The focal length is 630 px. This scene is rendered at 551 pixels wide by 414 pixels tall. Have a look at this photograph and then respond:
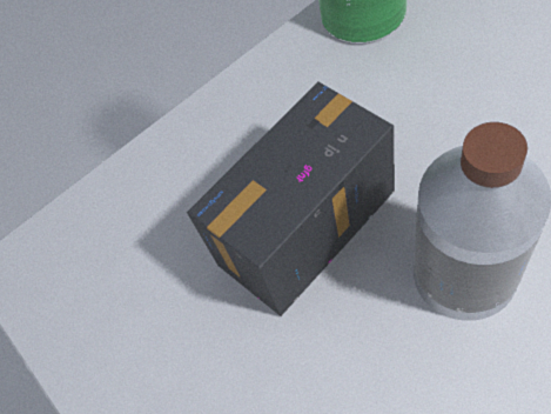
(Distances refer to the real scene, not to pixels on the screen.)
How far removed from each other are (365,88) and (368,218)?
124mm

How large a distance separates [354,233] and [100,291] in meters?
0.19

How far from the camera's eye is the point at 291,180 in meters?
0.39

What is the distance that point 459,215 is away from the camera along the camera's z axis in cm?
32.4

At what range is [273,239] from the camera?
375 mm

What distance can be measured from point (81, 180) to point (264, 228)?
0.22 meters

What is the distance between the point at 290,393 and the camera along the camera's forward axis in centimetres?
40.6

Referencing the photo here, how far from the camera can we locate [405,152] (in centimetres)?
48.6

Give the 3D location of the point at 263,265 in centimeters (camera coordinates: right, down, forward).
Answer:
(-0.7, 3.4, 36.9)

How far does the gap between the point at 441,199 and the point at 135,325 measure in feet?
0.79

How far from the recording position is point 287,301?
16.82 inches

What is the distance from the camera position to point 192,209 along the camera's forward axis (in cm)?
39.5

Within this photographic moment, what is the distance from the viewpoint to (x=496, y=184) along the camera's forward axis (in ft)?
1.00

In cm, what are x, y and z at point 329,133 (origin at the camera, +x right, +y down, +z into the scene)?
(3.5, -4.7, 40.7)

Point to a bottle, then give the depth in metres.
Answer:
(478, 222), 0.320 metres
